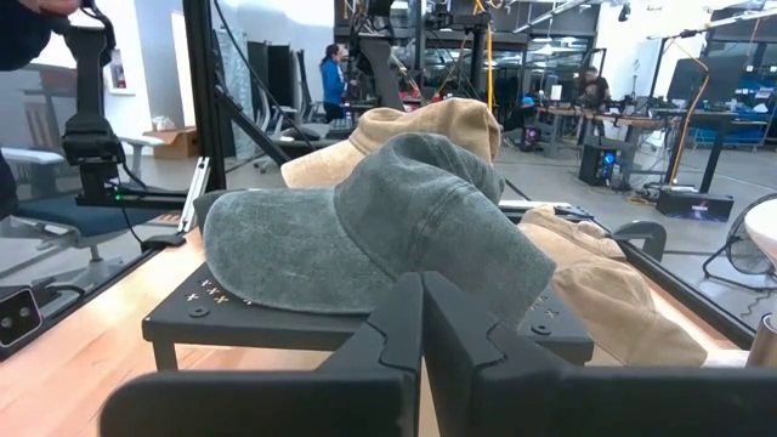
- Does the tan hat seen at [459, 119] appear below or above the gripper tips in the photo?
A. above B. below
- A.
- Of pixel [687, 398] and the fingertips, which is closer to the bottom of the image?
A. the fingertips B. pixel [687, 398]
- B.
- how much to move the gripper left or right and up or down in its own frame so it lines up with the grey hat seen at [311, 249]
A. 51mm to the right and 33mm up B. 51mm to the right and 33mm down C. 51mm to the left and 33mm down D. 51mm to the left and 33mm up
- C.
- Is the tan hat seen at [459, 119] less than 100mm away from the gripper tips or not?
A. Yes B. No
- B.
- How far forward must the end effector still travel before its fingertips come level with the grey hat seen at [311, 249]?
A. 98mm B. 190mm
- A.
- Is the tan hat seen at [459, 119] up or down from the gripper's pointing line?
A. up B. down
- A.
